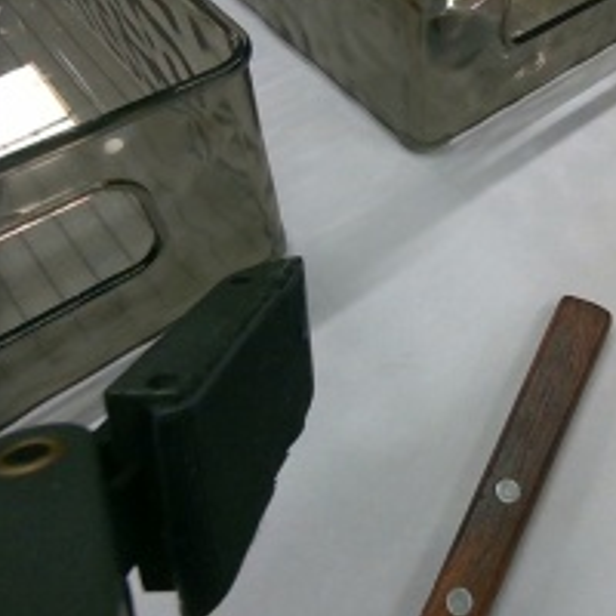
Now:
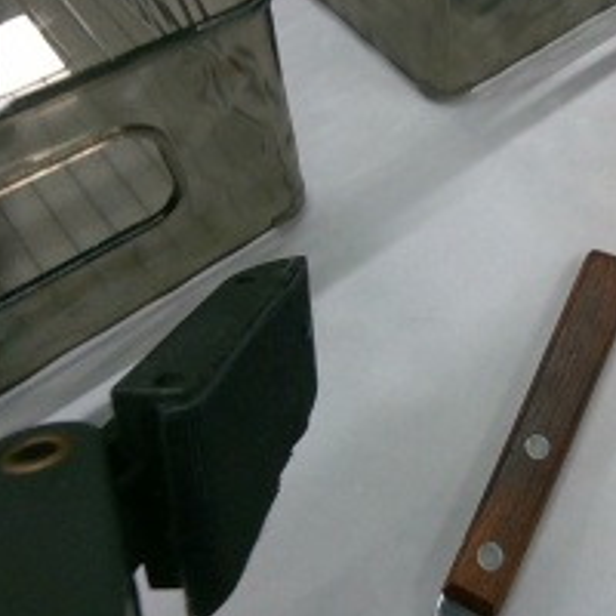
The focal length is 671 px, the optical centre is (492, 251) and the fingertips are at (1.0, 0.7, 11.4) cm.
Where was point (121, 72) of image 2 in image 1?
[107, 130]
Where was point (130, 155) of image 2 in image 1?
[116, 206]
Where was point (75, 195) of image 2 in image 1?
[62, 245]
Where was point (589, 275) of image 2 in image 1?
[562, 320]
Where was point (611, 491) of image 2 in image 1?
[582, 535]
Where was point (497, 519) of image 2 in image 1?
[468, 564]
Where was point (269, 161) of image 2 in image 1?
[250, 211]
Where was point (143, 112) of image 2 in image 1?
[126, 167]
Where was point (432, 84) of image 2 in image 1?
[412, 136]
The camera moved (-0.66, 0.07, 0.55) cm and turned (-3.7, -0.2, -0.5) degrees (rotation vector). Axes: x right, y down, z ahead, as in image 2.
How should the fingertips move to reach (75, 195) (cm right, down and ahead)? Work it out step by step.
In image 1: (62, 245)
Lens distortion: small
With the camera's turn undone = (62, 245) rotated by (3.7, 0.2, 0.5) degrees = (64, 198)
Shift in x = 64 − 75 = -11 px
Pixels from centre = 64 − 492 = -428 px
Depth = (focal length × move right − pixels from centre × move ahead) / shift = (671 × (-0.66) − (-428) × 0.55) / (-11) = (-442.86 − (-235.4)) / (-11) = -207.46 / (-11) = 18.9 cm
Right of the camera ≈ -11.9 cm
Down from the camera ≈ -1.6 cm
Offset = (right, down, depth) − fingertips = (-11.9, -1.6, 18.9) − (1.0, 0.7, 11.4) = (-12.9, -2.3, 7.5) cm
Between the fingers? no
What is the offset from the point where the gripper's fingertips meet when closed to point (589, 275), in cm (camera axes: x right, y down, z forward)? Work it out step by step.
In image 1: (562, 320)
Lens distortion: small
With the camera's turn undone = (562, 320) rotated by (3.7, 0.2, 0.5) degrees = (564, 277)
Shift in x = 564 − 589 = -25 px
Pixels from centre = 564 − 492 = 72 px
Depth = (focal length × move right − pixels from centre × move ahead) / shift = (671 × (-0.66) − 72 × 0.55) / (-25) = (-442.86 − 39.6) / (-25) = -482.46 / (-25) = 19.3 cm
Right of the camera = (x − centre x) × depth / focal length = (589 − 492) × 19.3 / 671 = 2.8 cm
Down from the camera = (y − centre y) × depth / focal length = (275 − 251) × 19.3 / 671 = 0.7 cm
Offset = (right, down, depth) − fingertips = (2.8, 0.7, 19.3) − (1.0, 0.7, 11.4) = (1.8, 0.0, 7.9) cm
Between the fingers? no
